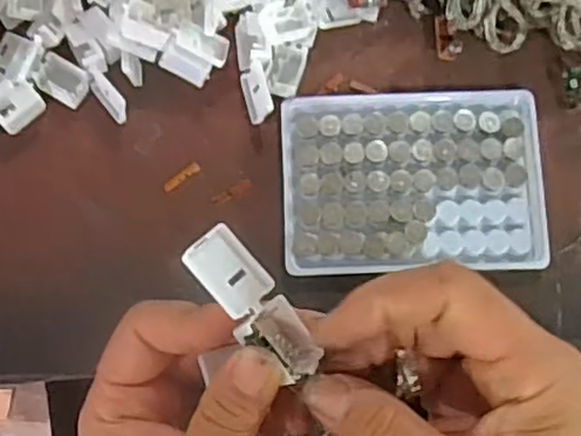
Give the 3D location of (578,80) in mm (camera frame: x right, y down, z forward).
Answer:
(145, -68, 379)

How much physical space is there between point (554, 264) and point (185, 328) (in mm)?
211

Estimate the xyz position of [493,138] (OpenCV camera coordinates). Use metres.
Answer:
(0.103, -0.039, 0.374)

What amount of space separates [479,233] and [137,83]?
19.6 centimetres

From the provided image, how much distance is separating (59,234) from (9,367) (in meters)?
0.072

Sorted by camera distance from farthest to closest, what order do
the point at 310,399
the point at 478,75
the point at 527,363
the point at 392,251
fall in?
1. the point at 478,75
2. the point at 392,251
3. the point at 310,399
4. the point at 527,363

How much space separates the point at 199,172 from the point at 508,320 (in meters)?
0.208

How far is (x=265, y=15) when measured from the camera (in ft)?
1.238

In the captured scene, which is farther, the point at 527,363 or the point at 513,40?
the point at 513,40

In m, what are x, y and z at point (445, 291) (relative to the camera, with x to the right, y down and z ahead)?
(0.045, 0.022, 0.209)

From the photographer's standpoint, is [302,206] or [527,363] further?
[302,206]

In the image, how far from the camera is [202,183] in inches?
14.71

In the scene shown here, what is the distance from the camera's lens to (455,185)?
370 mm

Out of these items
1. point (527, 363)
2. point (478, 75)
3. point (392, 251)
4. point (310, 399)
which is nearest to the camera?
point (527, 363)

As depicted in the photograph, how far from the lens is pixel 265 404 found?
0.734 ft

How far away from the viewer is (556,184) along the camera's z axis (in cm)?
37.5

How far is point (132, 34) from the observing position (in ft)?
1.230

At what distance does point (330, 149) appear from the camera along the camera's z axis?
371 mm

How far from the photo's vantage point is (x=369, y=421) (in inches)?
8.52

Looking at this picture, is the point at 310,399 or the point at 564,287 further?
the point at 564,287

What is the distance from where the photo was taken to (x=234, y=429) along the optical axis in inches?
8.82

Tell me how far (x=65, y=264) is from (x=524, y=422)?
24.3 cm

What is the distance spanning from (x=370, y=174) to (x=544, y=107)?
0.099 metres
